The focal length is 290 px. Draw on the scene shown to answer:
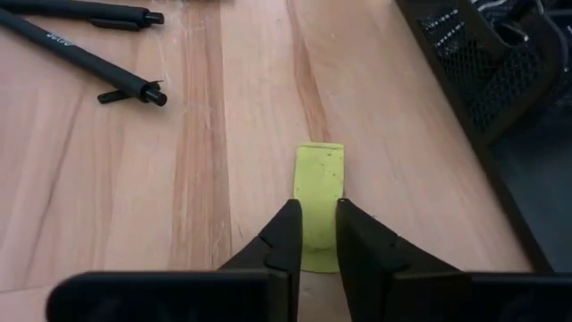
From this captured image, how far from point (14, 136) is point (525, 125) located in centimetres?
19.8

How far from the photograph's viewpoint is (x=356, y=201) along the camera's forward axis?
0.101 meters

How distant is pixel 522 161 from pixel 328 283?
84mm

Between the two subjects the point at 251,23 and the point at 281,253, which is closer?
the point at 281,253

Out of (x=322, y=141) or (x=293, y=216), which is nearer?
(x=293, y=216)

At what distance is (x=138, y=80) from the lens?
0.373 feet

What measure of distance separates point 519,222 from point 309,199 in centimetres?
7.1

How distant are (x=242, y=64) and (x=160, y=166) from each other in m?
0.057

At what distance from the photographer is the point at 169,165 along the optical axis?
0.348ft

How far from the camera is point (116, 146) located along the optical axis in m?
0.109

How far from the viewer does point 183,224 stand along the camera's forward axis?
0.097 metres

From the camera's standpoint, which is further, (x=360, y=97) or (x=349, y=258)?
(x=360, y=97)

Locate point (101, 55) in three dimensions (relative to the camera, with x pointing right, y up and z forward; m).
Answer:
(-0.084, 0.048, 0.130)

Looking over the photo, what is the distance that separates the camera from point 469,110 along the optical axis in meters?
0.116

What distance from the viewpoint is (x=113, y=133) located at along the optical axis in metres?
0.112

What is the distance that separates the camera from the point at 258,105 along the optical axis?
11.8cm

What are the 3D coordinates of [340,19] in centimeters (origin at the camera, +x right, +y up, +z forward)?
(2.6, 7.1, 14.2)

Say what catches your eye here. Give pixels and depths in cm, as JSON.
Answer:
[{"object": "organizer", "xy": [483, 63], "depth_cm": 11.9}]
